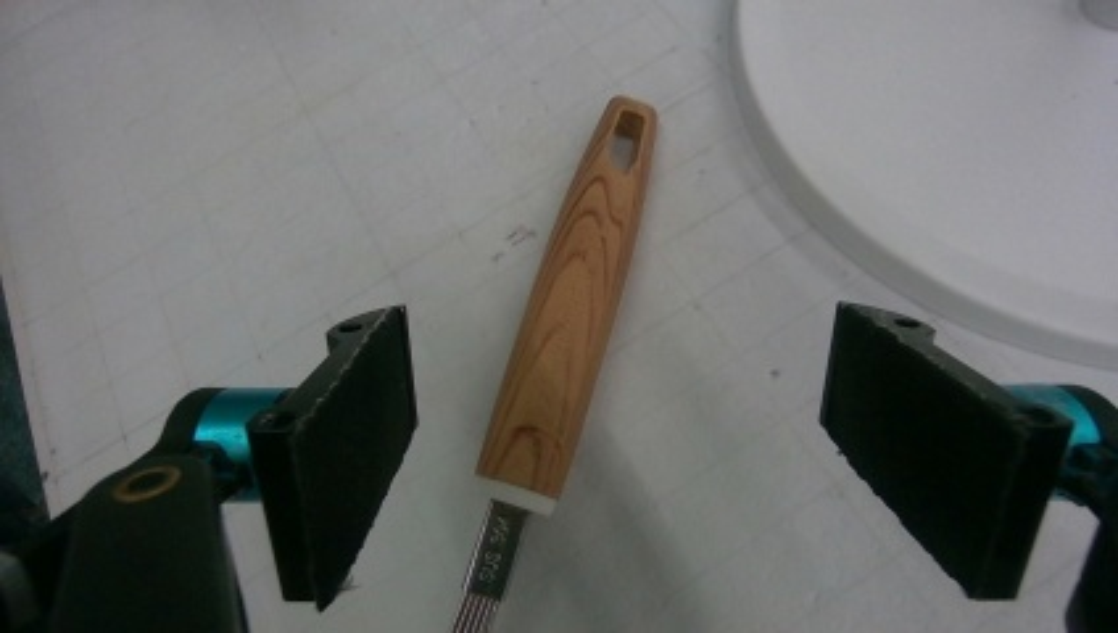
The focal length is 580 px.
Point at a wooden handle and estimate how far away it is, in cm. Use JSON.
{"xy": [541, 407], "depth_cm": 13.7}
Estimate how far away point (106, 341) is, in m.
0.183
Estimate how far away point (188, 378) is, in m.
0.174
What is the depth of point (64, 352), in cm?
18.5
